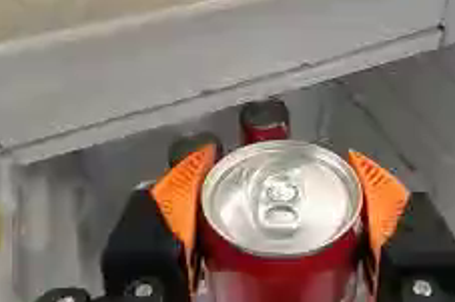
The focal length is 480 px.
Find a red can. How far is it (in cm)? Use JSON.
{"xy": [279, 201], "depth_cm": 15.2}
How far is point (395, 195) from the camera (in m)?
0.162
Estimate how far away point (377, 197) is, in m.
0.160
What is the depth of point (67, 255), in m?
0.410
